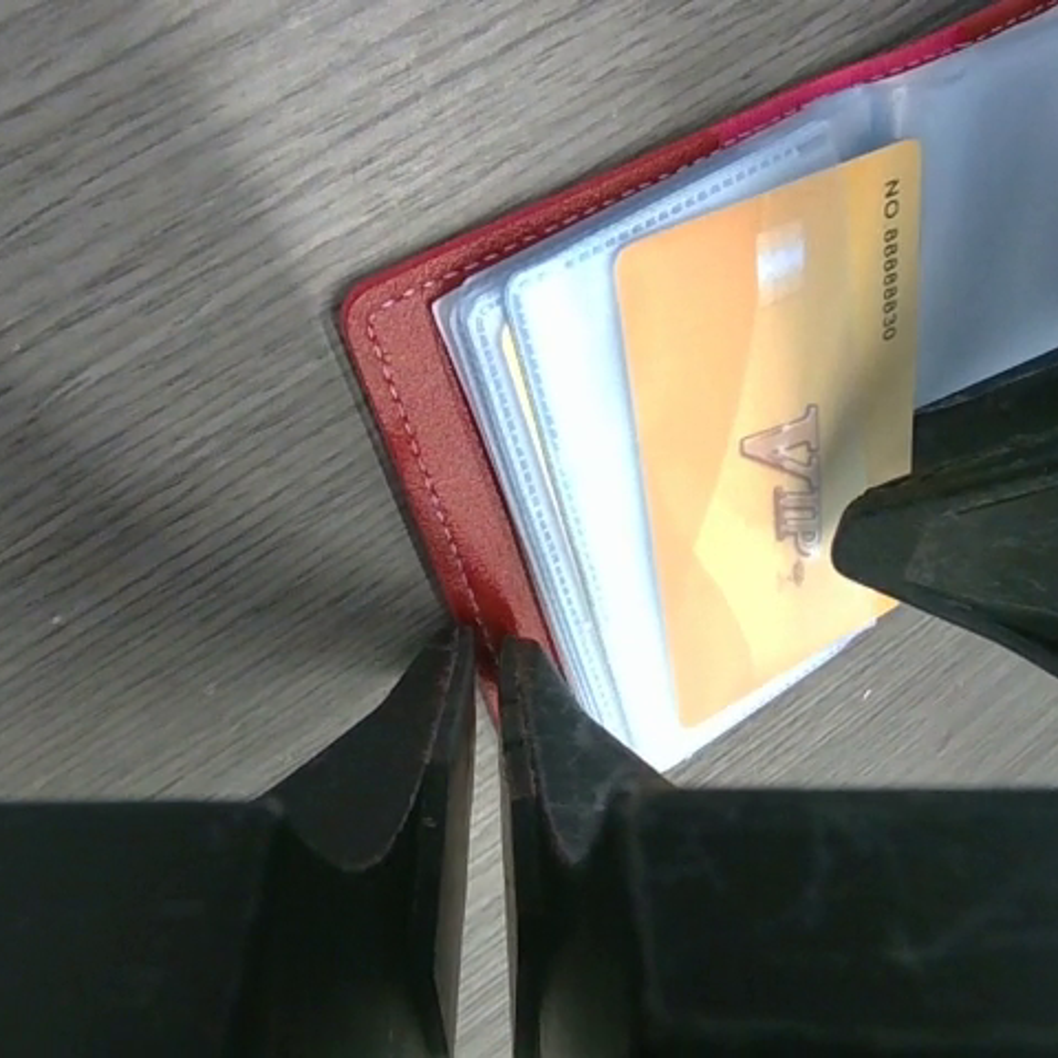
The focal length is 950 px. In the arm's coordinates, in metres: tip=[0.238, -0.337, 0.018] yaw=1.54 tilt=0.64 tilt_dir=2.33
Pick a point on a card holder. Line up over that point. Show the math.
Card holder: pixel (922, 100)
Going straight down, the gripper lands at: (467, 637)
Offset right in the image ≈ 0.070 m
Offset up in the image ≈ 0.078 m
Image right, in the arm's axes = (cos(yaw), sin(yaw)) = (cos(1.54), sin(1.54)) = (0.031, 1.000)
Image up, in the arm's axes = (-sin(yaw), cos(yaw)) = (-1.000, 0.031)
Move = offset right · image right + offset up · image up = 0.070 · (0.031, 1.000) + 0.078 · (-1.000, 0.031) = (-0.076, 0.072) m
New position = tip + move = (0.238, -0.337) + (-0.076, 0.072) = (0.162, -0.265) m
Length of the move = √((-0.076)² + 0.072²) = 0.105 m
Lined up to begin with (within 0.02 m)? 0.105 ≥ 0.02, so no
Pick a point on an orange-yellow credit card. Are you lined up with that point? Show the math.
Orange-yellow credit card: pixel (768, 292)
Going straight down, the gripper lands at: (467, 637)
Offset right in the image ≈ 0.042 m
Offset up in the image ≈ 0.053 m
Image right, in the arm's axes = (cos(yaw), sin(yaw)) = (cos(1.54), sin(1.54)) = (0.031, 1.000)
Image up, in the arm's axes = (-sin(yaw), cos(yaw)) = (-1.000, 0.031)
Move = offset right · image right + offset up · image up = 0.042 · (0.031, 1.000) + 0.053 · (-1.000, 0.031) = (-0.052, 0.044) m
New position = tip + move = (0.238, -0.337) + (-0.052, 0.044) = (0.186, -0.293) m
Length of the move = √((-0.052)² + 0.044²) = 0.068 m
Lined up (within 0.02 m)? 0.068 ≥ 0.02, so no
